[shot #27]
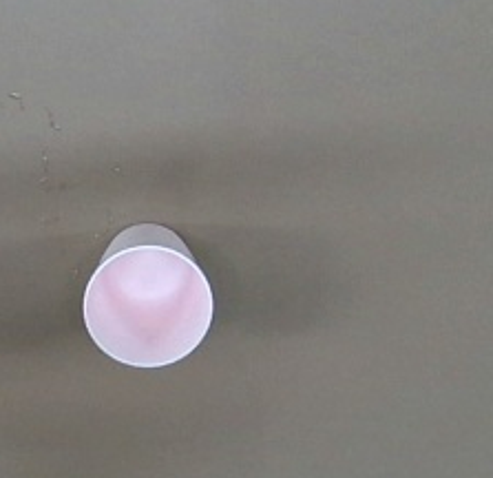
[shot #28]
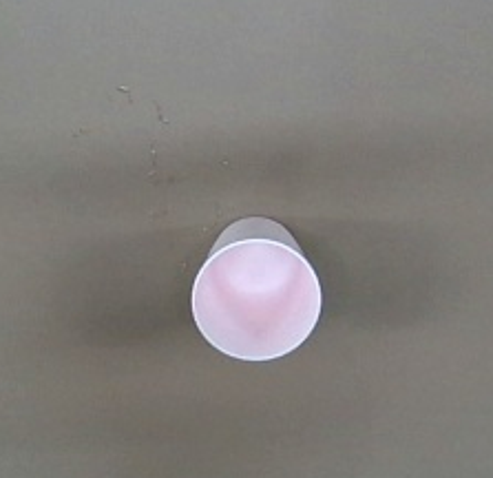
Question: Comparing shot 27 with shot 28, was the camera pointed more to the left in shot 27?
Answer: No.

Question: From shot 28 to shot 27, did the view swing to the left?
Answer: No.

